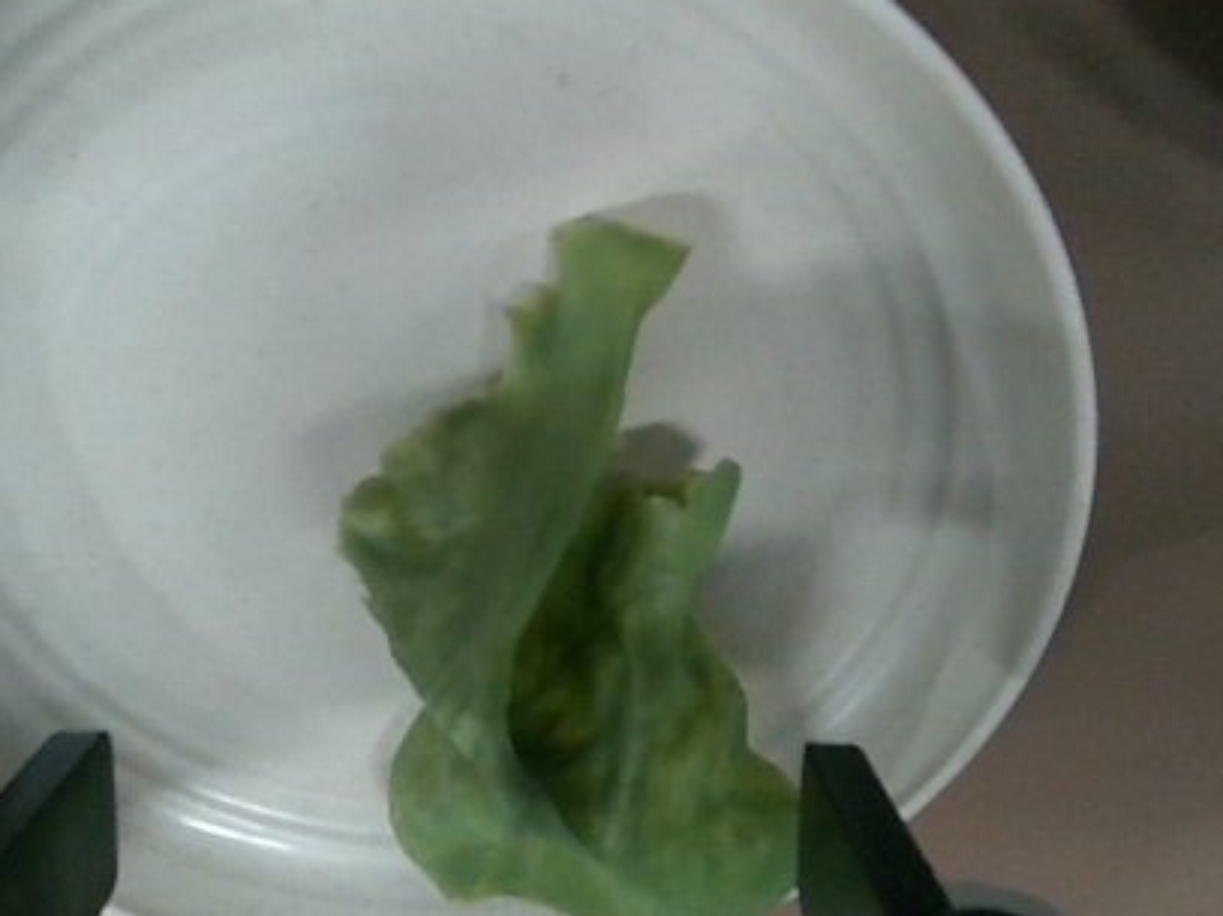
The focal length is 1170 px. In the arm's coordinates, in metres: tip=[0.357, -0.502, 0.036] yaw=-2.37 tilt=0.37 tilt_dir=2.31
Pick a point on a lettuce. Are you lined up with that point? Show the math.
Lettuce: at (569, 662)
Going straight down, the gripper lands at: (459, 796)
Gap right in the image ≈ 0.016 m
Gap up in the image ≈ 0.016 m
Image right, in the arm's axes = (cos(yaw), sin(yaw)) = (cos(-2.37), sin(-2.37)) = (-0.717, -0.697)
Image up, in the arm's axes = (-sin(yaw), cos(yaw)) = (0.697, -0.717)
Move = gap right × image right + gap up × image up = 0.016 × (-0.717, -0.697) + 0.016 × (0.697, -0.717) = (0.000, -0.023) m
Target = tip + move = (0.357, -0.502) + (0.000, -0.023) = (0.357, -0.525) m
Distance to move = √(0.000² + (-0.023)²) = 0.023 m
Lined up (within 0.02 m)? 0.023 ≥ 0.02, so no
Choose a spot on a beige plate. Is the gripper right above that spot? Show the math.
Beige plate: at (13, 286)
Going straight down, the gripper lands at: (459, 796)
Gap right in the image ≈ -0.065 m
Gap up in the image ≈ 0.063 m
Image right, in the arm's axes = (cos(yaw), sin(yaw)) = (cos(-2.37), sin(-2.37)) = (-0.717, -0.697)
Image up, in the arm's axes = (-sin(yaw), cos(yaw)) = (0.697, -0.717)
Move = gap right × image right + gap up × image up = -0.065 × (-0.717, -0.697) + 0.063 × (0.697, -0.717) = (0.091, 0.000) m
Target = tip + move = (0.357, -0.502) + (0.091, 0.000) = (0.448, -0.502) m
Distance to move = √(0.091² + 0.000²) = 0.091 m
Lined up (within 0.02 m)? 0.091 ≥ 0.02, so no
